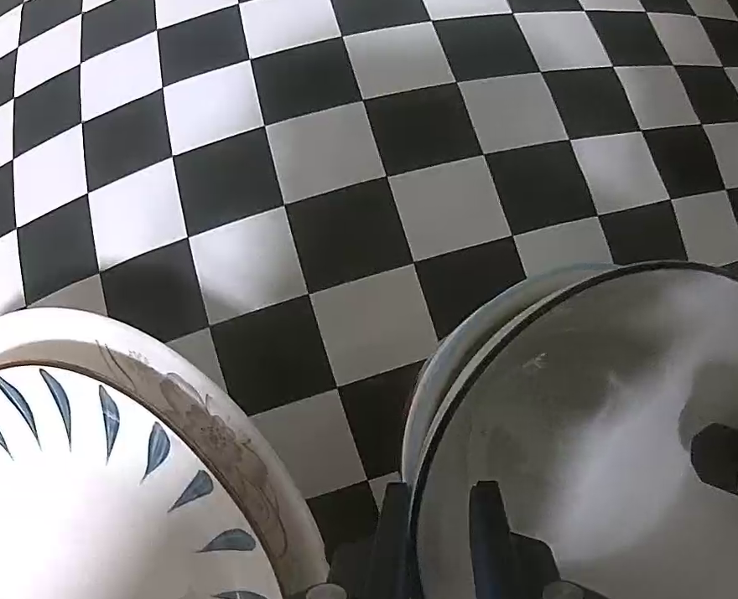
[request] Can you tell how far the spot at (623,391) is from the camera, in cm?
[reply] Depth: 15.2 cm.
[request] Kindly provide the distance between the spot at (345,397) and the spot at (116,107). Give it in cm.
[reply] Straight line: 17.6 cm.
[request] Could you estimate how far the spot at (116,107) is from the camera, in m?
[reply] Depth: 0.216 m.
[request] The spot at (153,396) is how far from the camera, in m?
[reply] 0.149 m, roughly.
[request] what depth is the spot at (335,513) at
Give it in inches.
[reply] It's roughly 7.3 in from the lens.
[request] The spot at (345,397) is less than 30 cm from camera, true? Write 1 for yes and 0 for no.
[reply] 1
